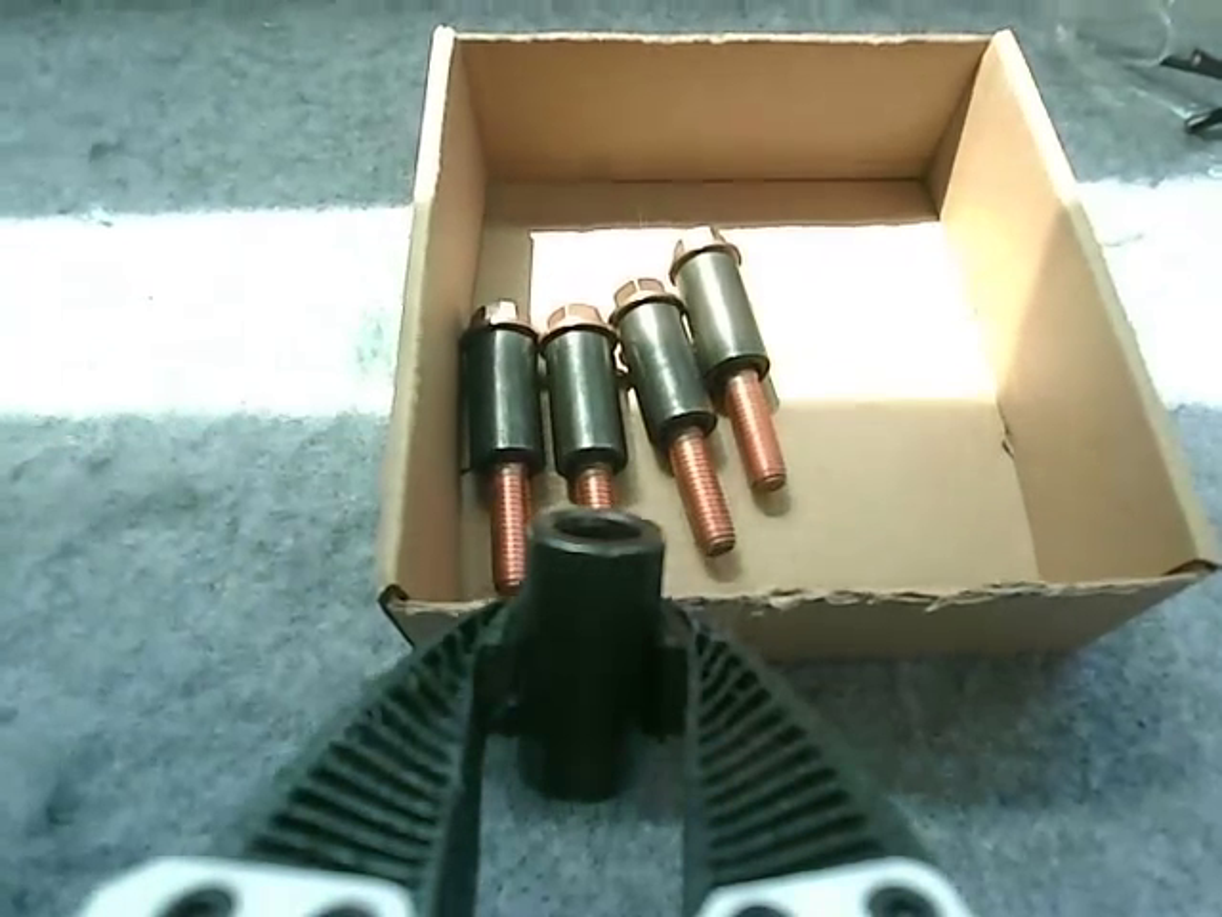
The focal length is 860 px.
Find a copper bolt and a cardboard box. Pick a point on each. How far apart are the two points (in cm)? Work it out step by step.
Copper bolt: at (697, 482), depth ≈ 20.5 cm
Cardboard box: at (990, 497), depth ≈ 21.6 cm
Gap across the image ≈ 7.4 cm
Depth gap = 21.6 - 20.5 = 1.1 cm
Straight-line distance = sqrt(gap across the image^2 + depth gap^2) = sqrt(7.4^2 + 1.1^2) = 7.5 cm
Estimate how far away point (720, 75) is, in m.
0.235
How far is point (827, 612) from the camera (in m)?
0.161
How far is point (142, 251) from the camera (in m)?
0.248
